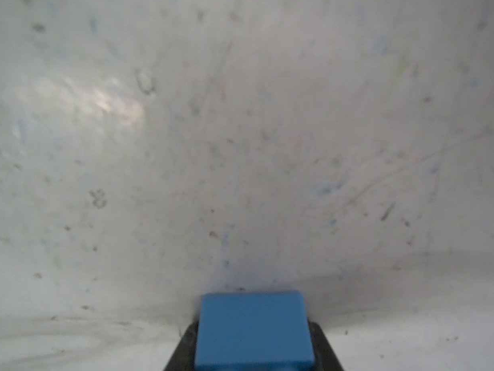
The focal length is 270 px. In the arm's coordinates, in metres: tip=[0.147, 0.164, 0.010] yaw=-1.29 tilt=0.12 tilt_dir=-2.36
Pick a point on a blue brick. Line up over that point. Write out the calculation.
Blue brick: at (253, 335)
Spot straight below the gripper: (257, 338)
Error right in the image ~ -0.001 m
Error up in the image ~ 0.020 m
Image right, in the arm's axes = (cos(yaw), sin(yaw)) = (cos(-1.29), sin(-1.29)) = (0.277, -0.961)
Image up, in the arm's axes = (-sin(yaw), cos(yaw)) = (0.961, 0.277)
Move = error right * image right + error up * image up = -0.001 * (0.277, -0.961) + 0.020 * (0.961, 0.277) = (0.019, 0.007) m
New position = tip + move = (0.147, 0.164) + (0.019, 0.007) = (0.166, 0.171) m
Length of the move = sqrt(0.019**2 + 0.007**2) = 0.02025 m
Lined up already (within 0.02 m)? 0.02025 >= 0.02, so no
